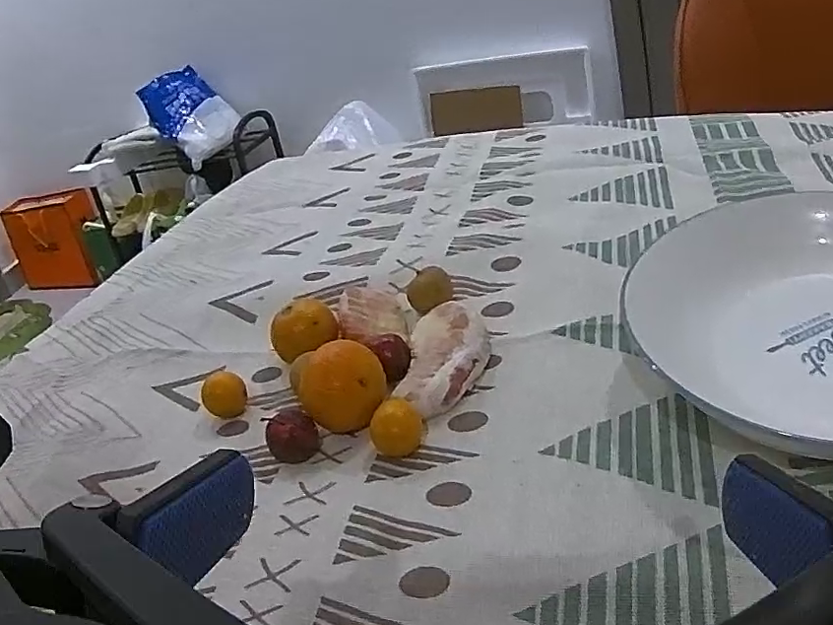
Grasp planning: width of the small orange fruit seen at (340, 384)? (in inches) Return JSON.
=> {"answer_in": 1.6}
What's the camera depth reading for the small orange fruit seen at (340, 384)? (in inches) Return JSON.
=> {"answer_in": 13.2}
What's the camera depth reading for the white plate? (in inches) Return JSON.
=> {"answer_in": 13.3}
